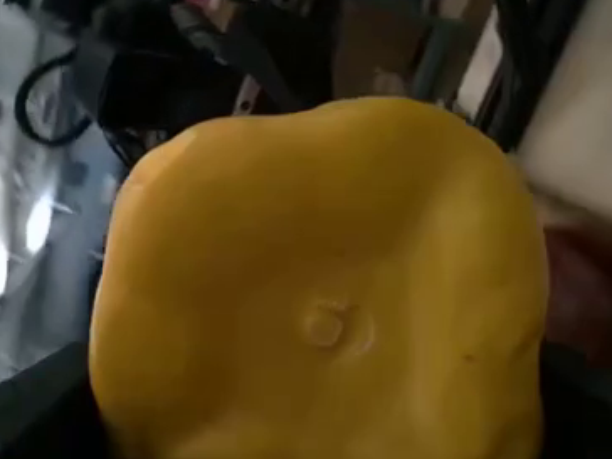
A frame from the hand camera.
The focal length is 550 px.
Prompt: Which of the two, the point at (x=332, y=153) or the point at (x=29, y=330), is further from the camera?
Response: the point at (x=29, y=330)

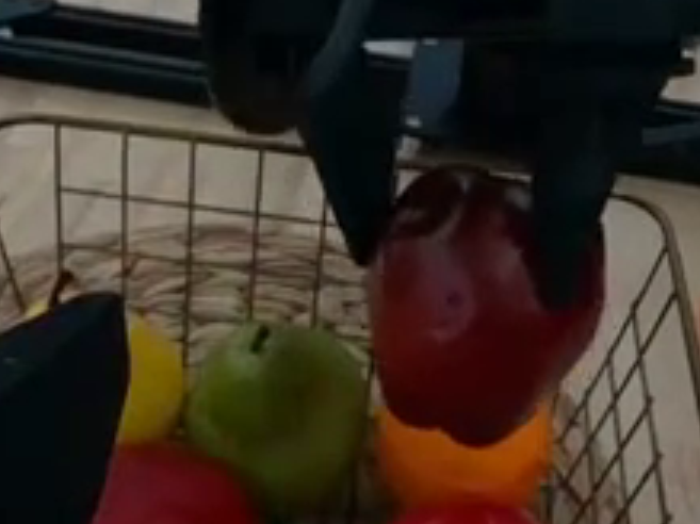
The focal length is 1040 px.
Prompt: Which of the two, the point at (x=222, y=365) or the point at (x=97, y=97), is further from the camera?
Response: the point at (x=97, y=97)

